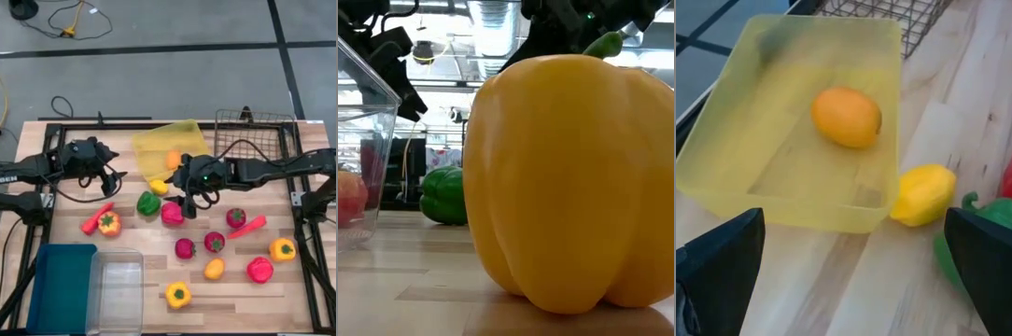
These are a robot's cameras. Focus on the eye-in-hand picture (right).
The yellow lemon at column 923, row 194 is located 16.1 cm from the end effector's fingertips.
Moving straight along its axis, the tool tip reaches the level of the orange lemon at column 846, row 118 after 20.3 cm.
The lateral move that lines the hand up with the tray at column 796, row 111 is 4.9 cm left.
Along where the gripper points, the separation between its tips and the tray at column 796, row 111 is 28.0 cm.
